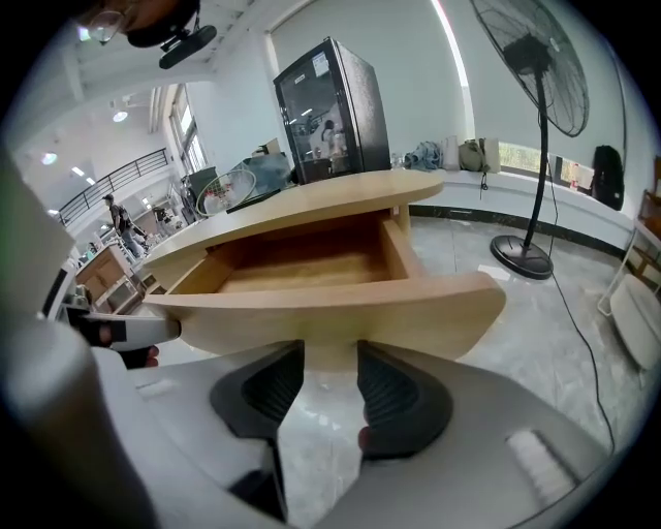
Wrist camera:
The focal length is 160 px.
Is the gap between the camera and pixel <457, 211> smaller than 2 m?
yes
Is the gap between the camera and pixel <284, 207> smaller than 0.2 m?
no
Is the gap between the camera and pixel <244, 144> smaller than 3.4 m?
yes
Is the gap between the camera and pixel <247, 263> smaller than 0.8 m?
yes
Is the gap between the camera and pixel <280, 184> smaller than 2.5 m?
yes
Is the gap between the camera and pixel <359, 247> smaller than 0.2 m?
no
